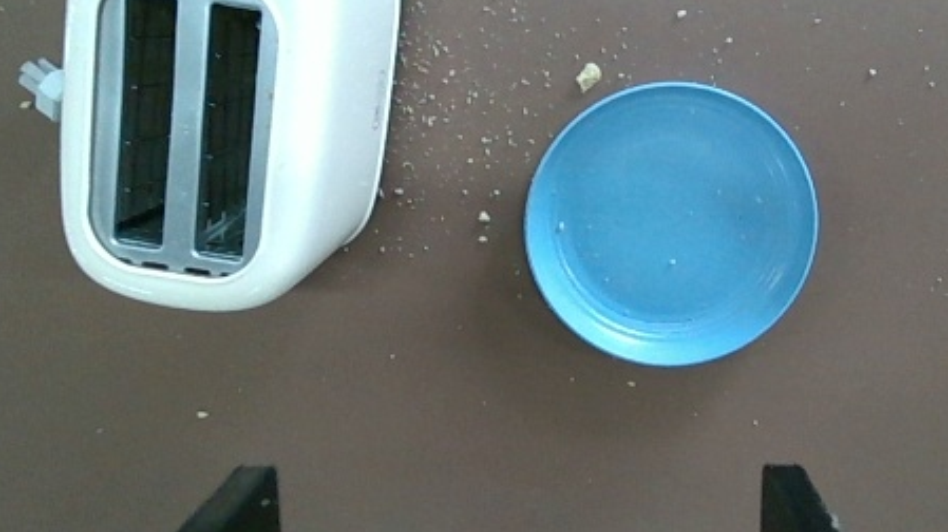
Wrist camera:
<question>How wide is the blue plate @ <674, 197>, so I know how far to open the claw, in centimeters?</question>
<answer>In reality, the blue plate @ <674, 197> is 19.7 centimeters wide.</answer>
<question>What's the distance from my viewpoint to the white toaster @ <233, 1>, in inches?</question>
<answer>Looking through the camera, the white toaster @ <233, 1> is about 15.4 inches away.</answer>
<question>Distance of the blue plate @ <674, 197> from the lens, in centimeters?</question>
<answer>The distance from the camera to the blue plate @ <674, 197> is 56.7 centimeters.</answer>
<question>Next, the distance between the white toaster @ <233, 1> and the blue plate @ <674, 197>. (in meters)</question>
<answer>The distance from the white toaster @ <233, 1> to the blue plate @ <674, 197> is 0.308 meters.</answer>
